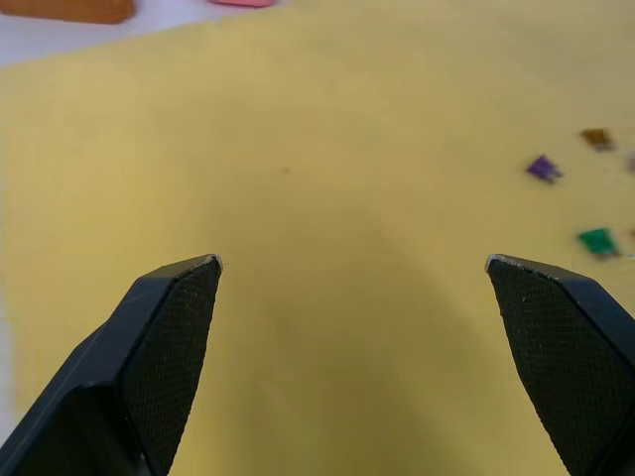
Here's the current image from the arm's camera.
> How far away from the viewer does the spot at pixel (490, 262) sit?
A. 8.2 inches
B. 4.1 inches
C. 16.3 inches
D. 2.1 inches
B.
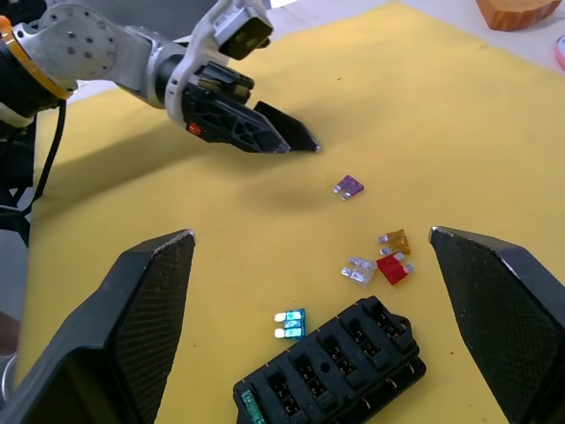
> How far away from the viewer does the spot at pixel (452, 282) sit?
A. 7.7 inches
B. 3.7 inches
B.
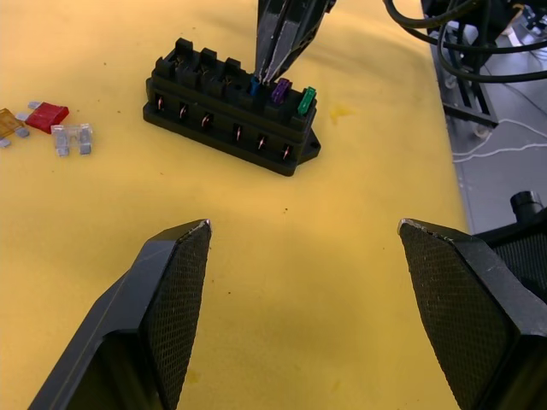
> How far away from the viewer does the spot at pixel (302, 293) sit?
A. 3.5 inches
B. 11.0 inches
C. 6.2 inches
C.
